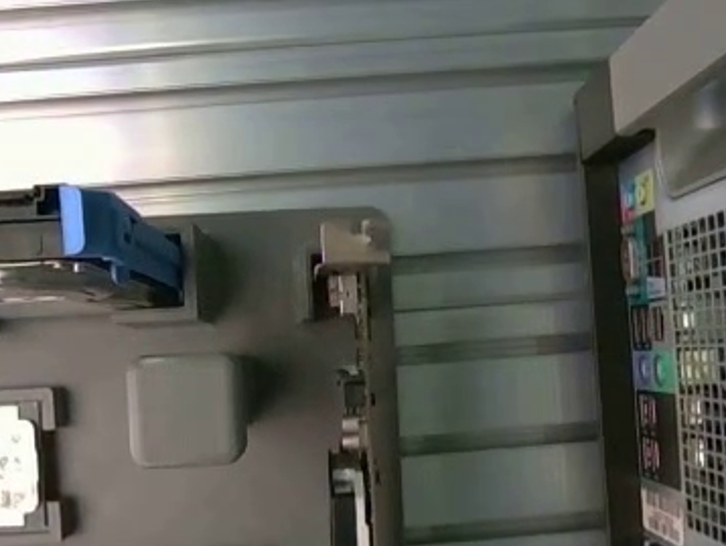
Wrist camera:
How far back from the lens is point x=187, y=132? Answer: Roughly 35.5 cm
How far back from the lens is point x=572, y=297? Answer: Roughly 35.3 cm
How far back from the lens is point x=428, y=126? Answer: Roughly 35.8 cm
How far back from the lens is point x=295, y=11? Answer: Roughly 36.1 cm
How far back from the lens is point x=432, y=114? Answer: Roughly 35.9 cm
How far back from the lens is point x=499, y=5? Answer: Roughly 36.4 cm
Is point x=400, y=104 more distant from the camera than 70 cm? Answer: No
